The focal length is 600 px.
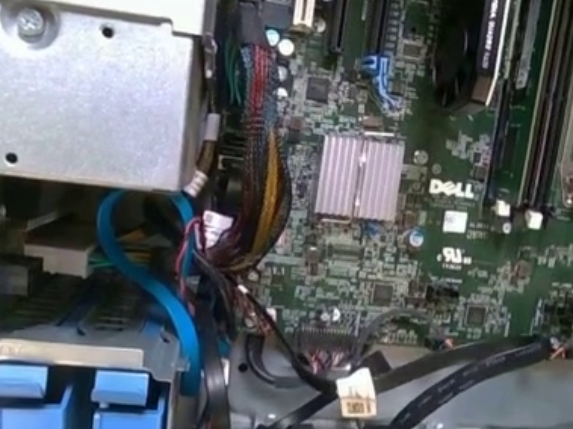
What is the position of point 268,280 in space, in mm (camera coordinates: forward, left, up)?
(322, 10, -36)

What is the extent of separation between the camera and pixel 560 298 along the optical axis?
34.7cm

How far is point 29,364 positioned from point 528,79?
10.38 inches

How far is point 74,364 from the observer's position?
181 millimetres

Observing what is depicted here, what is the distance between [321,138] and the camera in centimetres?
31.5

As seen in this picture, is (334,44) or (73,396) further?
(334,44)

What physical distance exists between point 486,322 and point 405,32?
16.8cm

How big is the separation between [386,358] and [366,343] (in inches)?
0.85

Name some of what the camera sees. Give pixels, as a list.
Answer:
- blue wire (177, 317)

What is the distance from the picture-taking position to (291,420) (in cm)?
32.4

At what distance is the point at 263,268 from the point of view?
12.52 inches

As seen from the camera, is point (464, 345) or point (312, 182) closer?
point (312, 182)

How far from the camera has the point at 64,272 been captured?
229mm

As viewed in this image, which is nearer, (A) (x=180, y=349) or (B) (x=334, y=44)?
(A) (x=180, y=349)

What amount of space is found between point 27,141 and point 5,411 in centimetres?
8.3

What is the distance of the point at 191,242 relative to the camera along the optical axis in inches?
9.06

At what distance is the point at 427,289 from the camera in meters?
0.34

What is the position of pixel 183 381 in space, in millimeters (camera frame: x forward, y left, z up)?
(228, 40, -65)
